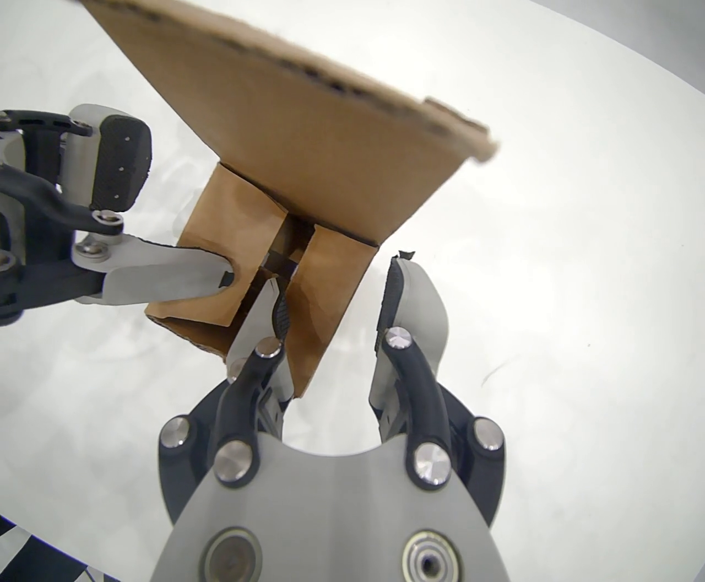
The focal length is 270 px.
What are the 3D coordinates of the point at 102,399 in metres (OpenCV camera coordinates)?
(-0.192, 0.094, 0.204)

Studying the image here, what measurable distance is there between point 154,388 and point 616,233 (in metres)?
0.385

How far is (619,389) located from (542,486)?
10.2cm

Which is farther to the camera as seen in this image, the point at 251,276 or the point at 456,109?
the point at 456,109

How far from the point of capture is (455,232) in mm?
196

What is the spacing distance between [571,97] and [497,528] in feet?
1.163

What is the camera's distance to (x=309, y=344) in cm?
12.8

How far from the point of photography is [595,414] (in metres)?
0.199

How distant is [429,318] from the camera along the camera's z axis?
0.094 metres

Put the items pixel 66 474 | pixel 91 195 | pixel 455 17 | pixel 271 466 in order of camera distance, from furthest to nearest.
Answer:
pixel 66 474
pixel 455 17
pixel 91 195
pixel 271 466

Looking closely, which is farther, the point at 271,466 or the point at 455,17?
the point at 455,17

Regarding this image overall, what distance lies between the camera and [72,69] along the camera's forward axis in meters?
0.194

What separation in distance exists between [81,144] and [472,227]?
0.745 feet

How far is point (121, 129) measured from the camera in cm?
11.2

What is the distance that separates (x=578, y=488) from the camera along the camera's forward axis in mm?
201

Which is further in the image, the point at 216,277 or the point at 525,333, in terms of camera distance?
the point at 525,333

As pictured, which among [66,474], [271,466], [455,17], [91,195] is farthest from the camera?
[66,474]

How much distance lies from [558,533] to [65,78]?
1.867 feet

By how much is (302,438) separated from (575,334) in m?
0.229

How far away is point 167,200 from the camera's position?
19.7 centimetres

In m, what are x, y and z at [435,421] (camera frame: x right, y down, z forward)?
(0.024, 0.035, 0.066)

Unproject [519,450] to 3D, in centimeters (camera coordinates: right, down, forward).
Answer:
(14.3, 13.4, 20.1)

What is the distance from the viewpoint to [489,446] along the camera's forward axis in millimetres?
63
